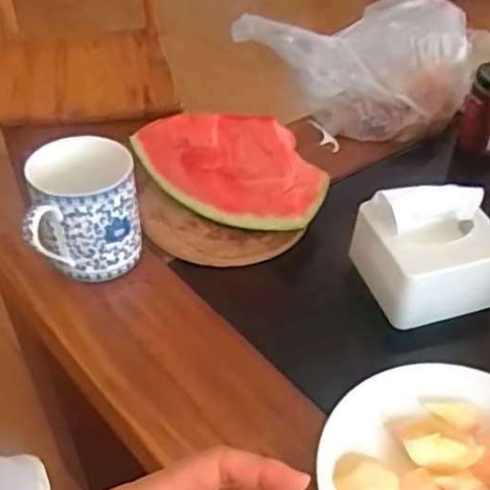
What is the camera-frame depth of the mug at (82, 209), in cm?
58.0
